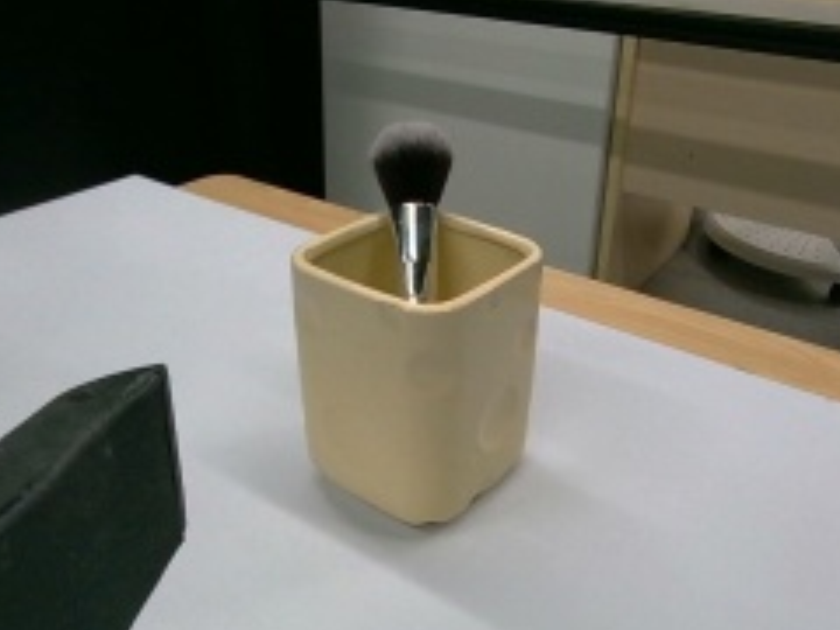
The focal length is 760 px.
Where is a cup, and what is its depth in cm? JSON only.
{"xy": [418, 369], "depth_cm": 27.2}
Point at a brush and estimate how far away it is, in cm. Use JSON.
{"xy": [407, 155], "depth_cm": 31.8}
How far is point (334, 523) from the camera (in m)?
0.325
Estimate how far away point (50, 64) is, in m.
1.401
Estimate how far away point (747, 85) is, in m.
1.343
